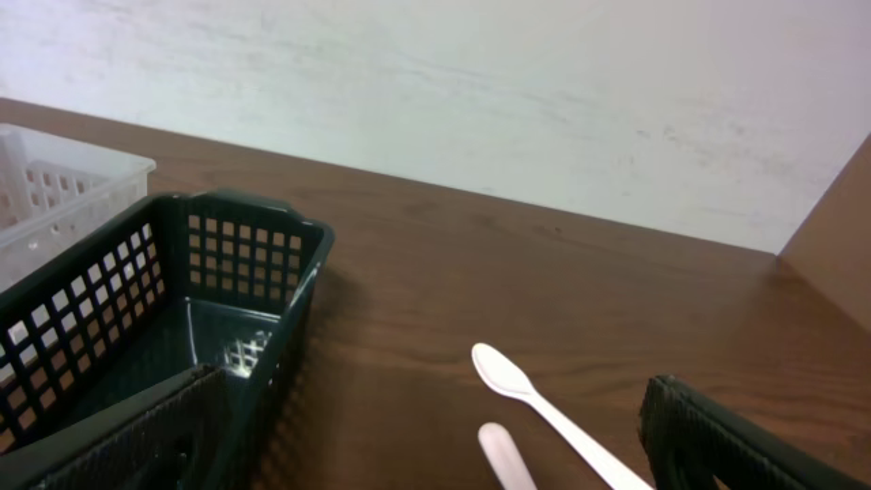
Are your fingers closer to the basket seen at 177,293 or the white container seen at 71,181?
basket

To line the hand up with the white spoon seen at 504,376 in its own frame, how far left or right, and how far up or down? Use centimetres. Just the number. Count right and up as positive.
[5.3, -15.6]

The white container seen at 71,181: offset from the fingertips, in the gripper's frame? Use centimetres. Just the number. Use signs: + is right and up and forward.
[-26.9, -2.2, 24.0]

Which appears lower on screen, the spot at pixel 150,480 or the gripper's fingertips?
the spot at pixel 150,480

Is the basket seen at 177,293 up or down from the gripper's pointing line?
down

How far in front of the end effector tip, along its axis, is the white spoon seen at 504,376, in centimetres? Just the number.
18.7

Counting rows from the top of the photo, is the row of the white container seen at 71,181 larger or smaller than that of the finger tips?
smaller

